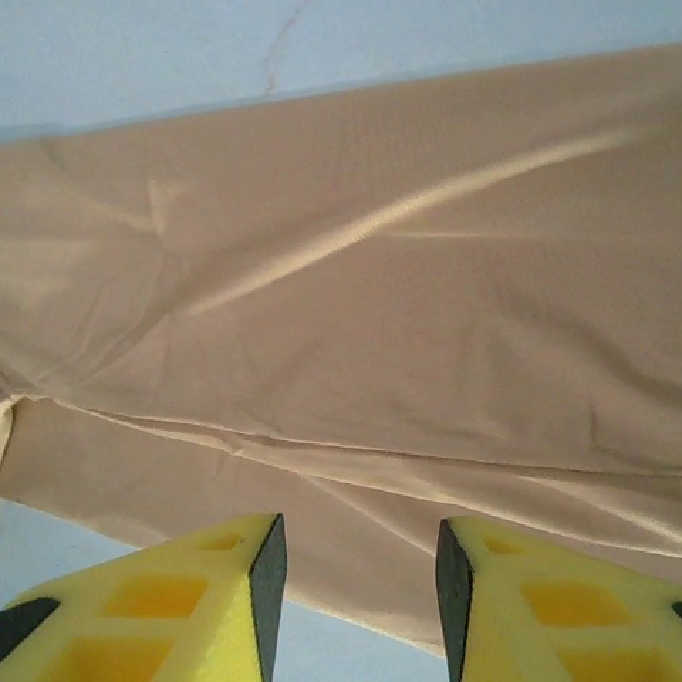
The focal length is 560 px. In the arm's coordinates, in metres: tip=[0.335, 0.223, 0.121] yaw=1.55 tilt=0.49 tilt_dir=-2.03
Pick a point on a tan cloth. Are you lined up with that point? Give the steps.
Tan cloth: at (506, 294)
Spot straight below the gripper: (498, 369)
Error right in the image ~ 0.001 m
Error up in the image ~ 0.025 m
Image right, in the arm's axes = (cos(yaw), sin(yaw)) = (cos(1.55), sin(1.55)) = (0.021, 1.000)
Image up, in the arm's axes = (-sin(yaw), cos(yaw)) = (-1.000, 0.021)
Move = error right * image right + error up * image up = 0.001 * (0.021, 1.000) + 0.025 * (-1.000, 0.021) = (-0.025, 0.002) m
Goal = tip + move = (0.335, 0.223) + (-0.025, 0.002) = (0.310, 0.225) m
Distance to move = sqrt((-0.025)**2 + 0.002**2) = 0.025 m
Lined up (within 0.02 m)? 0.025 >= 0.02, so no
